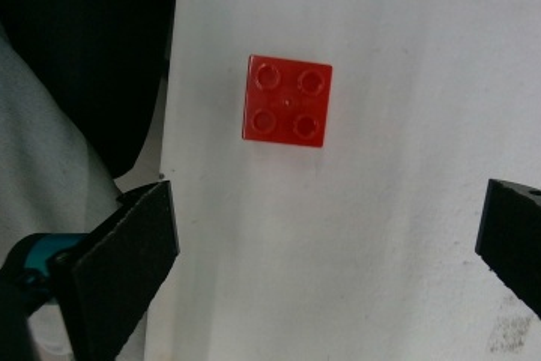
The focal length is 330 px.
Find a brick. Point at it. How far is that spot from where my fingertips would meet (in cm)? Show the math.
Where the fingertips would meet: pixel (316, 199), depth ≈ 11.2 cm
Brick: pixel (287, 100), depth ≈ 11.8 cm
Forward = object depth − fingertip depth = 11.8 − 11.2 = 0.6 cm
Right of the fingertips ≈ -1.0 cm
Down from the fingertips ≈ -3.5 cm
Straight-line distance = √(forward² + right² + down²) = √(0.6² + (-1.0)² + (-3.5)²) = 3.7 cm
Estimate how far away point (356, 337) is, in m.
0.191
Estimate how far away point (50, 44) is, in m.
0.238
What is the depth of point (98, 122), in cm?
25.4
